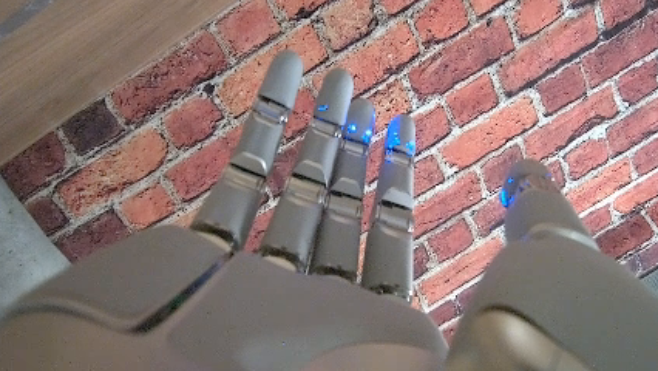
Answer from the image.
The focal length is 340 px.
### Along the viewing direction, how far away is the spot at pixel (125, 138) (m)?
Approximately 0.595 m

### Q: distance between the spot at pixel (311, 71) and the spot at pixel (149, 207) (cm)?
Approximately 34.7 cm

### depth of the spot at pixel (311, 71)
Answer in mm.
Approximately 569 mm

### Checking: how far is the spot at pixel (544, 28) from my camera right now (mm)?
Approximately 550 mm

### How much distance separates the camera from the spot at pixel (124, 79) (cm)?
Approximately 56.8 cm

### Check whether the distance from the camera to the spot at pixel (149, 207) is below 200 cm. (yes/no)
Yes

